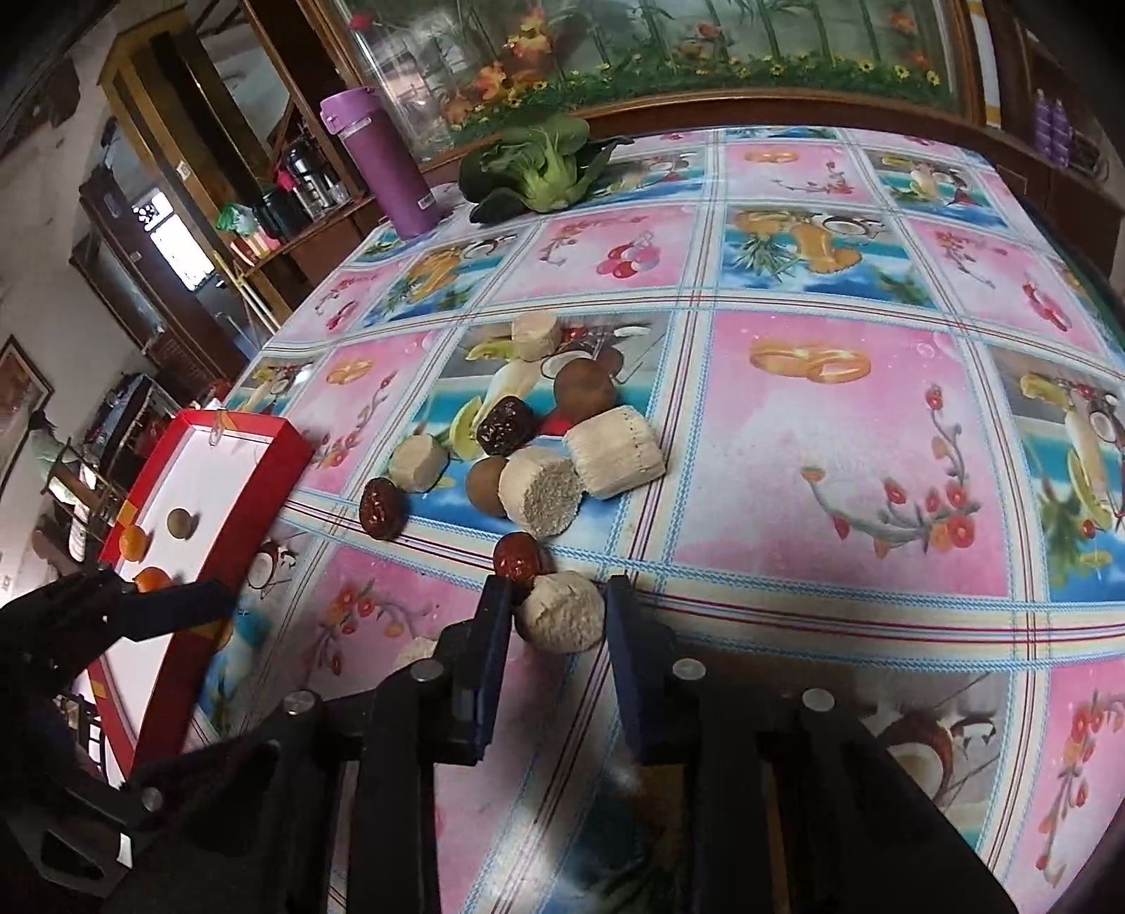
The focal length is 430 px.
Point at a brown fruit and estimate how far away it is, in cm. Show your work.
Pixel: (583, 388)
Edges: (555, 400), (610, 376)
Size in pixels = sqrt((610 - 555)**2 + (400 - 376)**2) = 60 px
Real size ~ 2.2 cm
Distance from the camera = focal length * real size / size in pixels = 430 * 2.2 / 60 = 15.8 cm
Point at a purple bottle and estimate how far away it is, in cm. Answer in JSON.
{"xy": [380, 140], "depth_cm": 34.9}
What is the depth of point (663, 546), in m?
0.13
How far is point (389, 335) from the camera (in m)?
0.29
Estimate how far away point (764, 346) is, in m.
0.17
